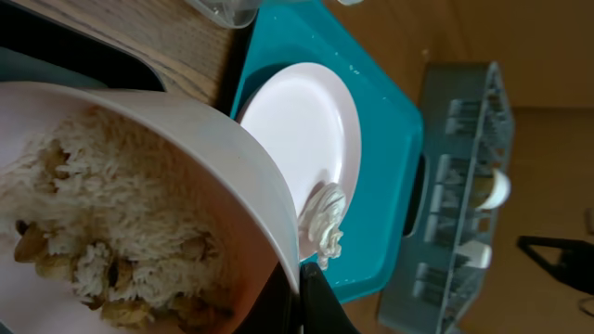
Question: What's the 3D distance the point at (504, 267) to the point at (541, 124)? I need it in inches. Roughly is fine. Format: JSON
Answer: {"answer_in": 19}

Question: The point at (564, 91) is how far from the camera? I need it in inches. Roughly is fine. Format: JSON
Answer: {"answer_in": 32}

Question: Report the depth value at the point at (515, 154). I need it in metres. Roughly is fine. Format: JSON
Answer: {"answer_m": 1.00}

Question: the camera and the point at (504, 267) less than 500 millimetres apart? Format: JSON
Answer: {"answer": false}

